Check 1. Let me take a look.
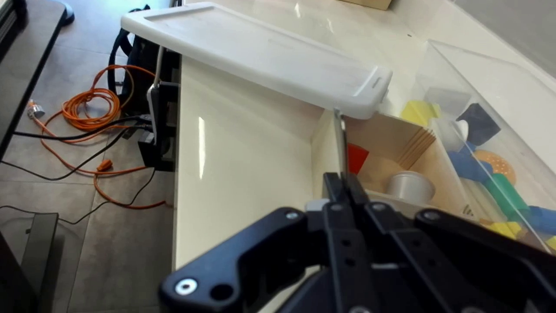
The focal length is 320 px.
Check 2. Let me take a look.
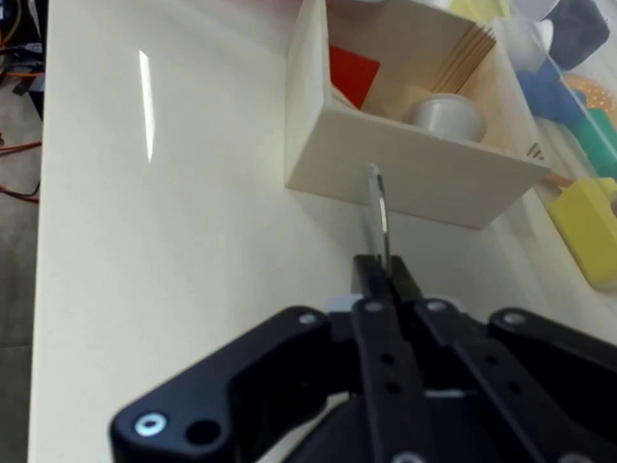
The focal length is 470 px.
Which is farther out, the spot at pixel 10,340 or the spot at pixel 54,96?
spot at pixel 10,340
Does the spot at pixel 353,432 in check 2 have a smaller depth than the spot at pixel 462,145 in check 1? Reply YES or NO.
YES
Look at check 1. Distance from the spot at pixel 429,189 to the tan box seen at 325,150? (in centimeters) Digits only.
10.9
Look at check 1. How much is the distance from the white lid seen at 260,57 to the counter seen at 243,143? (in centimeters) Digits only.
12.6
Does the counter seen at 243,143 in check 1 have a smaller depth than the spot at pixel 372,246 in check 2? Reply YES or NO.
NO
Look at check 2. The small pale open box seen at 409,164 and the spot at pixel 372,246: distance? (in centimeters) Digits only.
4.9
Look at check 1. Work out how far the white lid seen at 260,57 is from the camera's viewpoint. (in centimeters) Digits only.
40.3
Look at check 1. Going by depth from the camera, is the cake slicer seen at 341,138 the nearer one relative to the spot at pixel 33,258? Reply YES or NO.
YES
